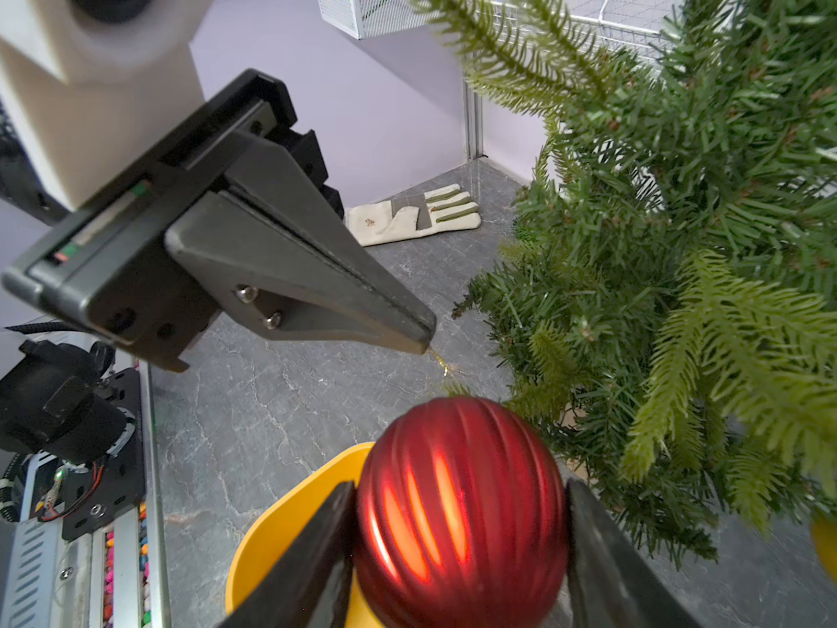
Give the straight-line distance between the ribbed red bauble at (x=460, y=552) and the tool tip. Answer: Approximately 2.6cm.
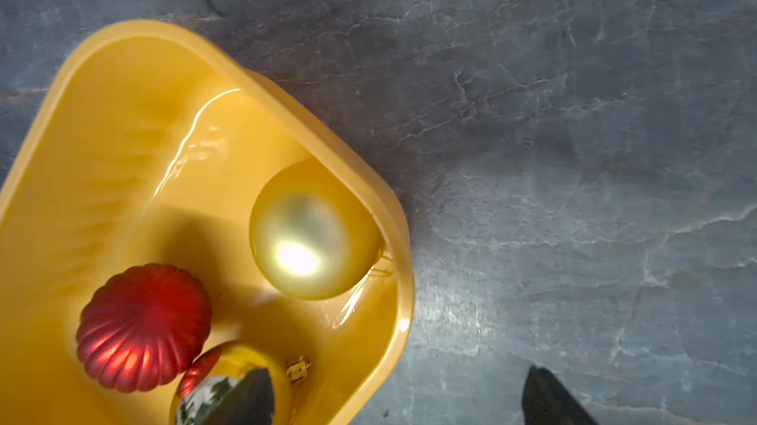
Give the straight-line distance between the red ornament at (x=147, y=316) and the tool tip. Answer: Approximately 14.6cm.
